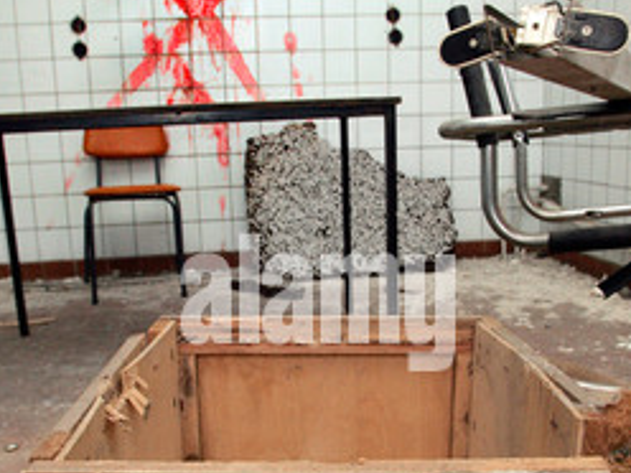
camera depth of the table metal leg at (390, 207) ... 2.79 m.
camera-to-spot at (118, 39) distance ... 4.01 m.
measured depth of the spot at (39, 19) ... 3.97 m.
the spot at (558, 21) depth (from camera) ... 1.23 m.
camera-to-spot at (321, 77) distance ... 4.15 m.
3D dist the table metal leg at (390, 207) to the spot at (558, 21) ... 1.56 m.
